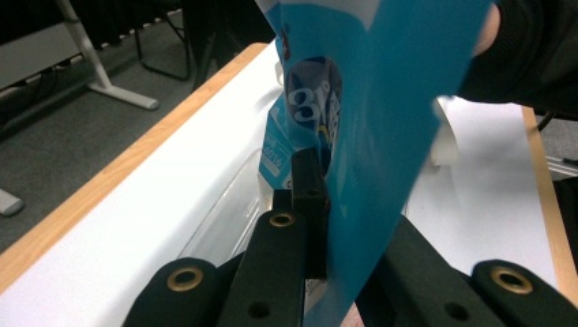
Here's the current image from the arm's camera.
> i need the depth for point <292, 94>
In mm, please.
approximately 126 millimeters
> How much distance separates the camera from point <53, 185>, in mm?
approximately 1226 millimeters
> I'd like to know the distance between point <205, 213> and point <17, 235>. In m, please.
approximately 1.156 meters
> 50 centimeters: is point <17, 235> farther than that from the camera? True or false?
true
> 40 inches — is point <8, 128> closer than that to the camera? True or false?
false
